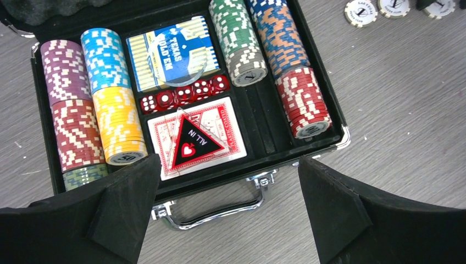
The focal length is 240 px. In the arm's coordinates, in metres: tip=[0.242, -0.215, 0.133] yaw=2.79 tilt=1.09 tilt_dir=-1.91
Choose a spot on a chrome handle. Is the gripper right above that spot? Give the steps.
Chrome handle: pixel (262, 180)
Spot straight below the gripper: (230, 169)
Error right in the image ≈ 0.031 m
Error up in the image ≈ -0.009 m
Image right, in the arm's axes = (cos(yaw), sin(yaw)) = (cos(2.79), sin(2.79)) = (-0.939, 0.344)
Image up, in the arm's axes = (-sin(yaw), cos(yaw)) = (-0.344, -0.939)
Move = error right × image right + error up × image up = 0.031 × (-0.939, 0.344) + (-0.009) × (-0.344, -0.939) = (-0.026, 0.019) m
Target = tip + move = (0.242, -0.215) + (-0.026, 0.019) = (0.216, -0.196) m
Length of the move = √((-0.026)² + 0.019²) = 0.032 m
Lined up (within 0.02 m)? 0.032 ≥ 0.02, so no
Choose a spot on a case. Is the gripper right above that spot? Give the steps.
Case: pixel (277, 141)
Spot straight below the gripper: (230, 169)
Error right in the image ≈ 0.050 m
Error up in the image ≈ 0.033 m
Image right, in the arm's axes = (cos(yaw), sin(yaw)) = (cos(2.79), sin(2.79)) = (-0.939, 0.344)
Image up, in the arm's axes = (-sin(yaw), cos(yaw)) = (-0.344, -0.939)
Move = error right × image right + error up × image up = 0.050 × (-0.939, 0.344) + 0.033 × (-0.344, -0.939) = (-0.058, -0.014) m
Target = tip + move = (0.242, -0.215) + (-0.058, -0.014) = (0.184, -0.229) m
Length of the move = √((-0.058)² + (-0.014)²) = 0.060 m
Lined up (within 0.02 m)? 0.060 ≥ 0.02, so no
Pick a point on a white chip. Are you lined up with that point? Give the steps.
White chip: pixel (360, 16)
Spot straight below the gripper: (230, 169)
Error right in the image ≈ 0.157 m
Error up in the image ≈ 0.188 m
Image right, in the arm's axes = (cos(yaw), sin(yaw)) = (cos(2.79), sin(2.79)) = (-0.939, 0.344)
Image up, in the arm's axes = (-sin(yaw), cos(yaw)) = (-0.344, -0.939)
Move = error right × image right + error up × image up = 0.157 × (-0.939, 0.344) + 0.188 × (-0.344, -0.939) = (-0.212, -0.123) m
Target = tip + move = (0.242, -0.215) + (-0.212, -0.123) = (0.030, -0.338) m
Length of the move = √((-0.212)² + (-0.123)²) = 0.245 m
Lined up (within 0.02 m)? 0.245 ≥ 0.02, so no
